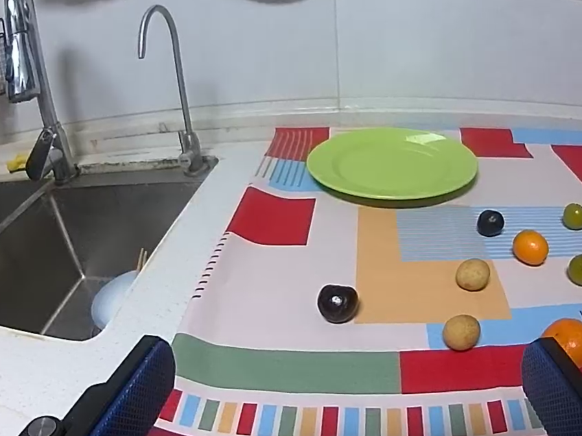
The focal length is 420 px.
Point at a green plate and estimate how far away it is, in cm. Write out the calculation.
Position in the image: (377, 164)
Edge pixels: (306, 164), (477, 164)
Size in pixels = 477 - 306 = 171 px
True size ≈ 21.8 cm
Distance from the camera = focal length · true size / size in pixels = 420 · 21.8 / 171 = 53.5 cm
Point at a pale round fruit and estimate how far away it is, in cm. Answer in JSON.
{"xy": [473, 275], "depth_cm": 33.5}
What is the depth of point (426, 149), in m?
0.581
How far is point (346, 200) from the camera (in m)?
0.481
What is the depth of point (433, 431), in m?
0.232
